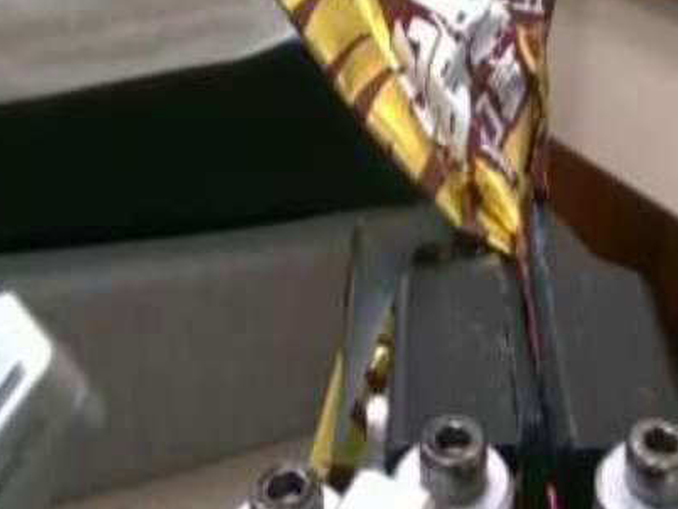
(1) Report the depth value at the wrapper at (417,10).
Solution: About 142 mm from the camera.
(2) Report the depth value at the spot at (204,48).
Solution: About 717 mm from the camera.
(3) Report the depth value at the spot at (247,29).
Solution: About 718 mm from the camera.
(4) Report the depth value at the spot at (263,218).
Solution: About 853 mm from the camera.
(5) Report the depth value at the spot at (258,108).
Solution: About 804 mm from the camera.
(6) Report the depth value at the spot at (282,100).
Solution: About 814 mm from the camera.
